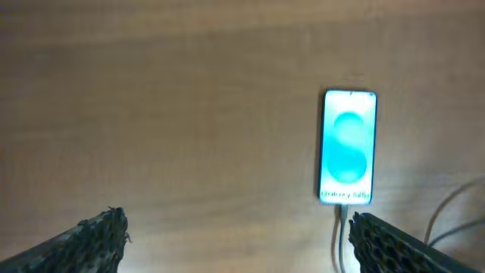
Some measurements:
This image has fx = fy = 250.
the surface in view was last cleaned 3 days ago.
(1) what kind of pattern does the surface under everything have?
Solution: it has soft, blurry streaks that look like wood grain.
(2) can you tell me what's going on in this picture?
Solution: a bright turquoise rectangular object with a cable by its lower end lies on a brown surface, with two black gripper fingers poking in at the bottom corners.
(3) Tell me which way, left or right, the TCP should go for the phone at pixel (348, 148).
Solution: Right!
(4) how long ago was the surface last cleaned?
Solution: it was last cleaned 3 days ago.
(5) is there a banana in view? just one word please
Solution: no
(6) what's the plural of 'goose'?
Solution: it's geese
